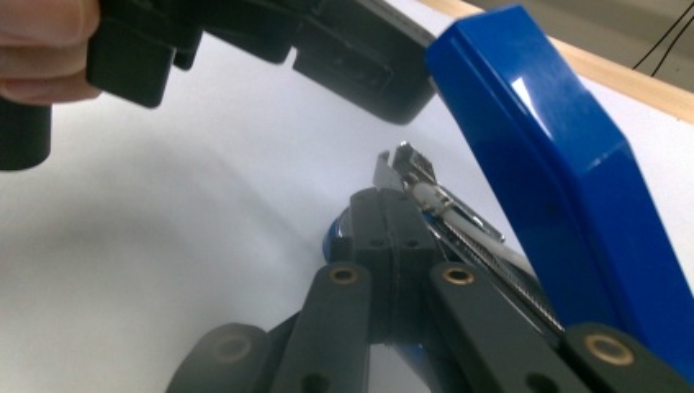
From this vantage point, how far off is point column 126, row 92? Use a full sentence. In camera coordinates, point column 126, row 92 has a depth of 9.4 cm.
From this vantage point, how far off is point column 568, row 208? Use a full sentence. In camera coordinates, point column 568, row 208 has a depth of 8.0 cm.
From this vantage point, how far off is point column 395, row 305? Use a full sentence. In camera coordinates, point column 395, row 305 has a depth of 7.1 cm.
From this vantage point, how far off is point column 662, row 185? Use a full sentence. In camera coordinates, point column 662, row 185 has a depth of 17.9 cm.
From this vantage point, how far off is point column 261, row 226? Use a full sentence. In camera coordinates, point column 261, row 226 has a depth of 15.1 cm.
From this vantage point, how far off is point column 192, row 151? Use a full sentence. In camera coordinates, point column 192, row 151 has a depth of 18.0 cm.
